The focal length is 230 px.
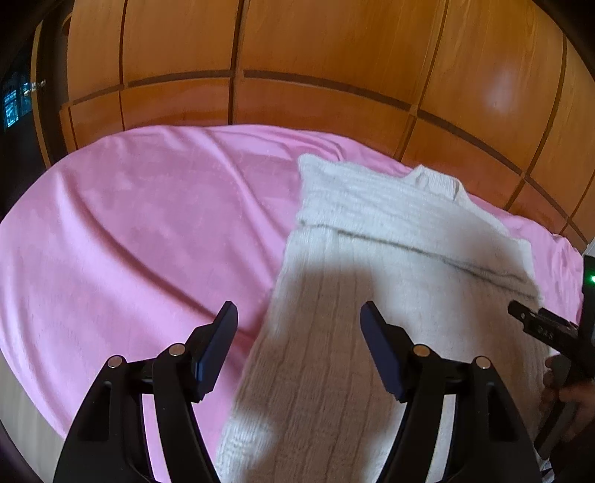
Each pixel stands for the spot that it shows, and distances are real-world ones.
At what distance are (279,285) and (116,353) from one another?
0.501ft

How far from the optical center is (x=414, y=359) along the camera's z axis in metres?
0.066

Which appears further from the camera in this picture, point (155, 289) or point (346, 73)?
point (346, 73)

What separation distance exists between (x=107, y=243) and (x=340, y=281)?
24.3 centimetres

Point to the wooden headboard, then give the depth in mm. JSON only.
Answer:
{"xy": [297, 55], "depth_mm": 320}

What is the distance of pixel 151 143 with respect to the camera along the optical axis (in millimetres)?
345

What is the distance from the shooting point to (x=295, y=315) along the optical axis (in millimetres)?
169

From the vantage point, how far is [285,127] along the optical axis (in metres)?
0.435

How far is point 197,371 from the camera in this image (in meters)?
0.065

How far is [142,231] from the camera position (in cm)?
21.3

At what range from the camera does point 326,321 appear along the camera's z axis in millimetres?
168

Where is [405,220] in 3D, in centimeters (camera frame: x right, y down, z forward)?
(12.3, -3.1, 23.2)

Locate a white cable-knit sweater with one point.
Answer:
(372, 237)

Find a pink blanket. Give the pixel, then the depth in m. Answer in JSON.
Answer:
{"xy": [123, 222], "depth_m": 0.215}

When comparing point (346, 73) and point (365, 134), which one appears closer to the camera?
point (346, 73)

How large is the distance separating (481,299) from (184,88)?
0.670 meters

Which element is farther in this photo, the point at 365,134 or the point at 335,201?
the point at 365,134

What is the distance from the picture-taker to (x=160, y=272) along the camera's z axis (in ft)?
0.613

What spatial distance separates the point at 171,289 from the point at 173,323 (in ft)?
0.127

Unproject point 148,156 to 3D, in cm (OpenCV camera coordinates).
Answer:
(-25.7, -16.1, 31.4)
